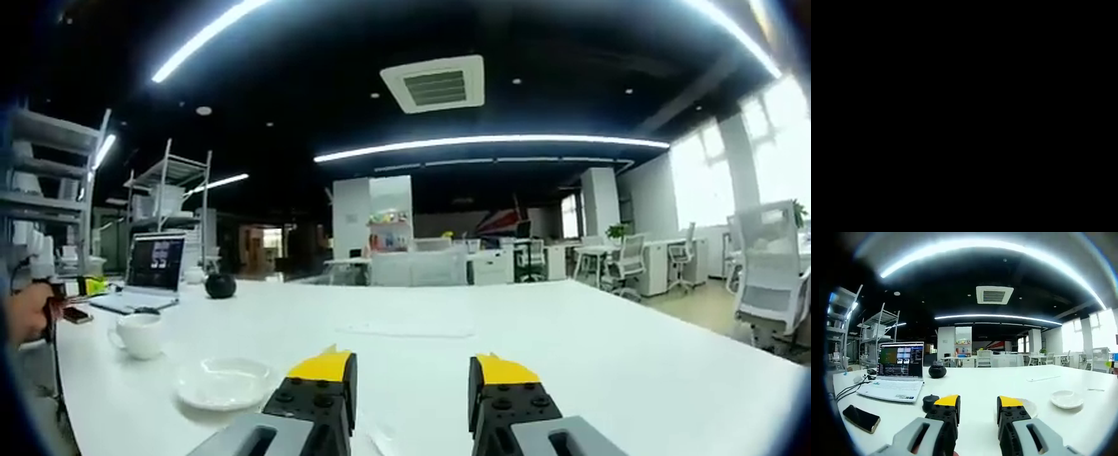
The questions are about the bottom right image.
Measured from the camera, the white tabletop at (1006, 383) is 0.53 m away.
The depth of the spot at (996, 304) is 3.04 m.
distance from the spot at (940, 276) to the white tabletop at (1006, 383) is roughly 2.39 m
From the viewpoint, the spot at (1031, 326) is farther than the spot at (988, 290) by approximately 3.25 m.
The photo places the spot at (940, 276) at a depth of 1.63 m.
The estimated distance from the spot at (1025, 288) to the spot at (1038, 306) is 1.20 m.
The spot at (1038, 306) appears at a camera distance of 2.75 m.
